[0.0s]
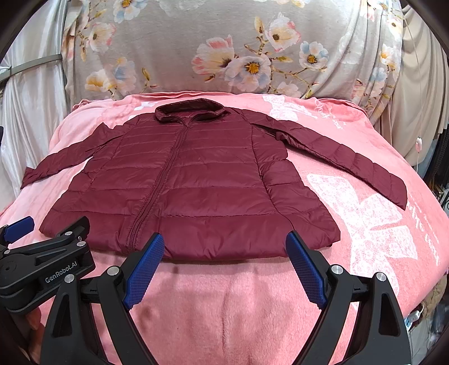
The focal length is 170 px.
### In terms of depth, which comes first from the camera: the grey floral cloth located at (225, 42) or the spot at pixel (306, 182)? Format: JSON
{"value": "spot at pixel (306, 182)"}

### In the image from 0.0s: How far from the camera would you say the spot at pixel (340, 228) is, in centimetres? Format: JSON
{"value_cm": 22.8}

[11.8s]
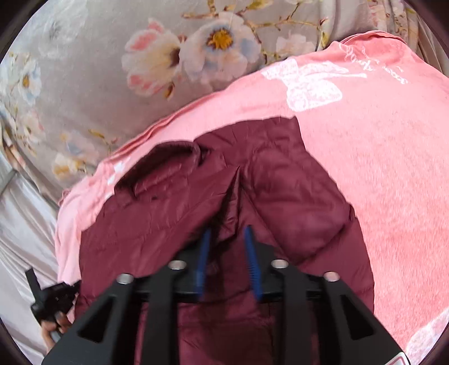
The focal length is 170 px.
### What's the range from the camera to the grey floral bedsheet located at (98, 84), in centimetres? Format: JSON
{"value_cm": 31.2}

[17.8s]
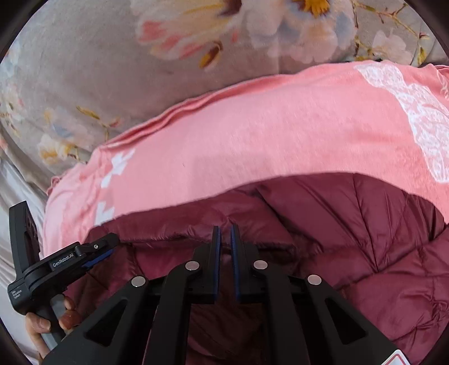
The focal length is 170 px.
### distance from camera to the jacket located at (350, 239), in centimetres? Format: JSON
{"value_cm": 9.7}

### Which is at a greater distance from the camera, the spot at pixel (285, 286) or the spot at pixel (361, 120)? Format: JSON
{"value": "spot at pixel (361, 120)"}

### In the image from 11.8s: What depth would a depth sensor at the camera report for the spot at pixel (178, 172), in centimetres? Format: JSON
{"value_cm": 30.0}

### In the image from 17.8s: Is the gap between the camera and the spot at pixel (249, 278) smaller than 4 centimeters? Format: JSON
{"value": false}

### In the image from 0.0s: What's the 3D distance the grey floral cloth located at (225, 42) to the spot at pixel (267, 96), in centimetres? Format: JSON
{"value_cm": 32.3}

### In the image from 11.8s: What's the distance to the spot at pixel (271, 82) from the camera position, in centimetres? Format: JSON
{"value_cm": 35.5}

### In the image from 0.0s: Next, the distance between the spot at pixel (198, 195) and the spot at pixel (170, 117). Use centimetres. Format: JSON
{"value_cm": 37.4}

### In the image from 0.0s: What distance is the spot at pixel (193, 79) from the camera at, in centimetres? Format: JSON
{"value_cm": 65.5}

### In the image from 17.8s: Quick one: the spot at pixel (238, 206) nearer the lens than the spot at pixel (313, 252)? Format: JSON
{"value": false}

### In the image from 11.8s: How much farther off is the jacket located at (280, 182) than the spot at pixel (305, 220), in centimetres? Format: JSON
{"value_cm": 2.8}

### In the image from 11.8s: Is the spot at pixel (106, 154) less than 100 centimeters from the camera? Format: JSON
{"value": true}

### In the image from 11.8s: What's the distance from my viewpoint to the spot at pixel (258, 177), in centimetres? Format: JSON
{"value_cm": 15.8}

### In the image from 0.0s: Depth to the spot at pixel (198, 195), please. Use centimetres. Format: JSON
{"value_cm": 25.7}

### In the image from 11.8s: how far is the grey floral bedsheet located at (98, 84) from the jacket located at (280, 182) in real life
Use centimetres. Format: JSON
{"value_cm": 50.8}

